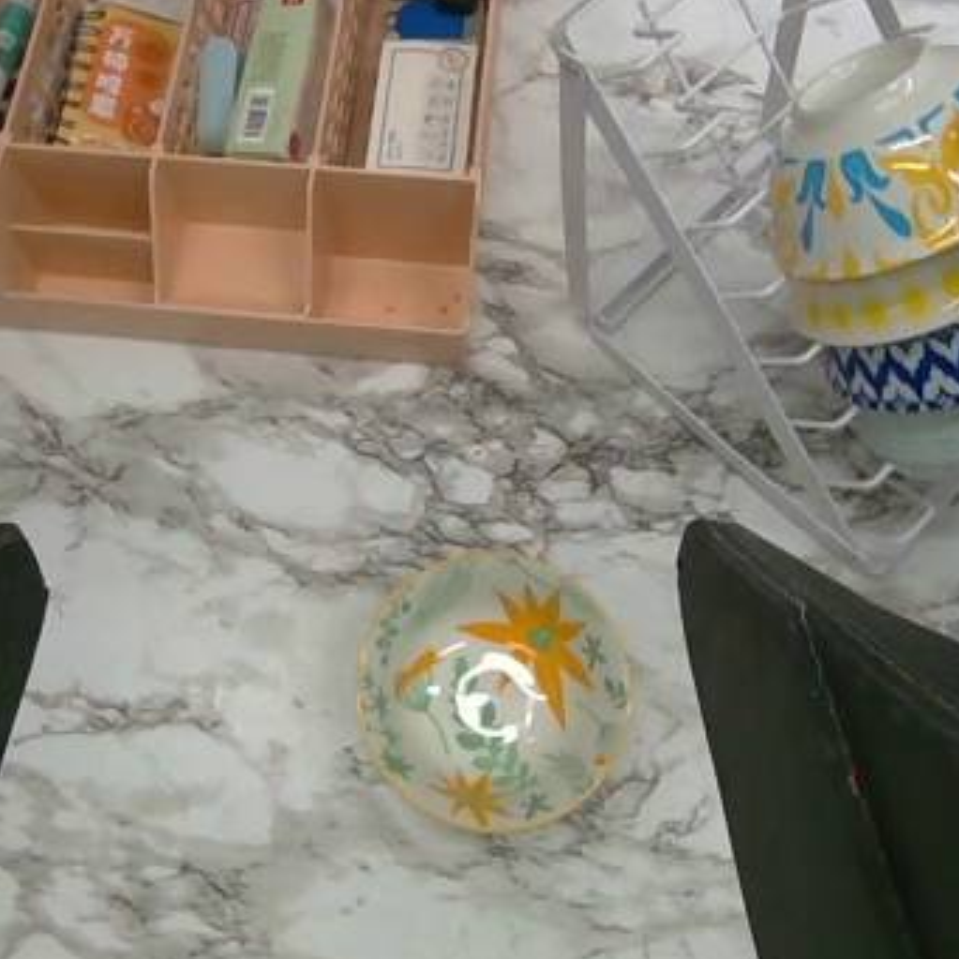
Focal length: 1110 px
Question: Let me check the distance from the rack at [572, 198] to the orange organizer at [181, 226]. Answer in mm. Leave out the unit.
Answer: 213

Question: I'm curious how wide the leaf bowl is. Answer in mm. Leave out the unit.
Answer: 120

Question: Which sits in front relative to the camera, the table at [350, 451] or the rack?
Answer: rack

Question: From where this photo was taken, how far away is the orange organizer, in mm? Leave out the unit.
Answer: 589

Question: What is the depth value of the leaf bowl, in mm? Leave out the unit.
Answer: 525

